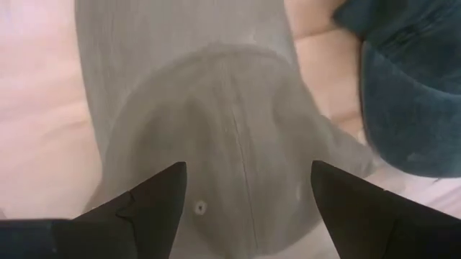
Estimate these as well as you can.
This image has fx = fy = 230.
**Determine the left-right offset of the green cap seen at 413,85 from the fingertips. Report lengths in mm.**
137 mm right

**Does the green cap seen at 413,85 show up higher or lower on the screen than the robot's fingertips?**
higher

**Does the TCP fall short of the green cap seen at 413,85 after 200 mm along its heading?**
no

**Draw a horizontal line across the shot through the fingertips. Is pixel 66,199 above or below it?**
below

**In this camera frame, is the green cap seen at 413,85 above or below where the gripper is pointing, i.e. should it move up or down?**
up

